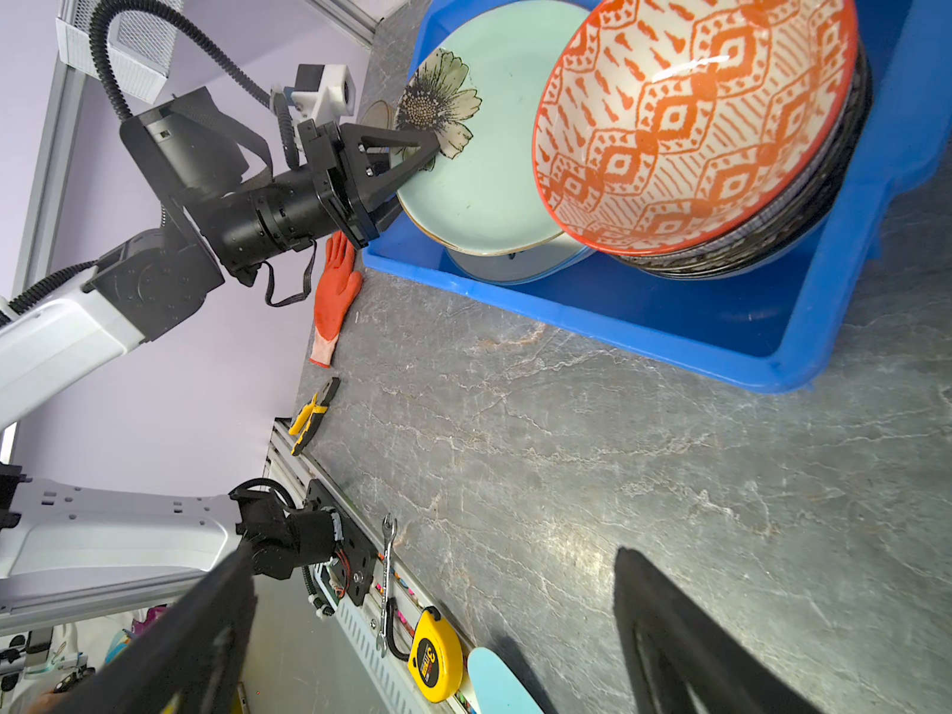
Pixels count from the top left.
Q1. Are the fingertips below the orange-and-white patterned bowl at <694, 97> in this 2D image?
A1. Yes.

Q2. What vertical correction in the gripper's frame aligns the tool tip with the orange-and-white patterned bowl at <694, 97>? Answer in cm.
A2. The TCP, moving up or down in the end effector's frame to center on the orange-and-white patterned bowl at <694, 97>, needs to go 10.0 cm up.

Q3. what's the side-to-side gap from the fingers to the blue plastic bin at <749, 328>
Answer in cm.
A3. From here, 18.7 cm to the right.

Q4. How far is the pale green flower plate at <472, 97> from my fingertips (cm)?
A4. The pale green flower plate at <472, 97> is 33.7 cm away.

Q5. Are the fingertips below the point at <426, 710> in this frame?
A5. No.

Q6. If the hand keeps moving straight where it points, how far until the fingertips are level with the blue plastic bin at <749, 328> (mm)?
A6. About 149 mm.

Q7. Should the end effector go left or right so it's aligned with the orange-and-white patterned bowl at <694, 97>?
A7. Right, judging by the image.

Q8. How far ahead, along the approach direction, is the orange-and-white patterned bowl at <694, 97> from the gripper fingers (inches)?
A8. 6.2 in from the fingertips.

